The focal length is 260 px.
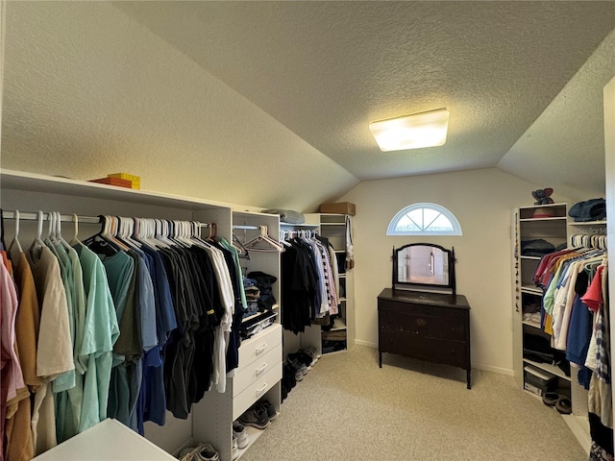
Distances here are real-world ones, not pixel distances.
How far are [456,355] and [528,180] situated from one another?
6.44ft

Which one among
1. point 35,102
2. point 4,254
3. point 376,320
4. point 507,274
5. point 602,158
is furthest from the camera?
point 376,320

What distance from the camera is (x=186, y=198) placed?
1480 millimetres

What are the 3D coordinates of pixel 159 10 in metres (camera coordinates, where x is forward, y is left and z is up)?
(0.91, 0.51, 0.76)

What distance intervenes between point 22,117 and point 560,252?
3.48 meters

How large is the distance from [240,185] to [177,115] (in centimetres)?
92

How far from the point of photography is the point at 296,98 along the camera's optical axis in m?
1.46

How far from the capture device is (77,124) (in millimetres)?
1182

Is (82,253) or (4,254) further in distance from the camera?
(82,253)

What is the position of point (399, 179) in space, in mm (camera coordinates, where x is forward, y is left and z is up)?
(3393, -1184, 663)

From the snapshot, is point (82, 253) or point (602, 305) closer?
point (82, 253)

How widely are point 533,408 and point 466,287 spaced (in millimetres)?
1188

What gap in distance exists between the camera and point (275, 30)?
1001 millimetres

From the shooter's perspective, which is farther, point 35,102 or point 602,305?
point 602,305

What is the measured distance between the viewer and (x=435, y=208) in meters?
3.28

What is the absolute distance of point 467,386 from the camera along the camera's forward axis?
2.60 metres

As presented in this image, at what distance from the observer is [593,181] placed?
2.04 meters

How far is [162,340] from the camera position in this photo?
120cm

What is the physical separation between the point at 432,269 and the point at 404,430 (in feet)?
5.85

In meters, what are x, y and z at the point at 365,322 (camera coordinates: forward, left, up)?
(3.59, -0.79, -1.25)

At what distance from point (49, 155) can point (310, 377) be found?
9.12ft

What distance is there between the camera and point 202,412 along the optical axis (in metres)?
1.85

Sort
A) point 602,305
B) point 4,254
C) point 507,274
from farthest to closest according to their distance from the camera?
point 507,274
point 602,305
point 4,254
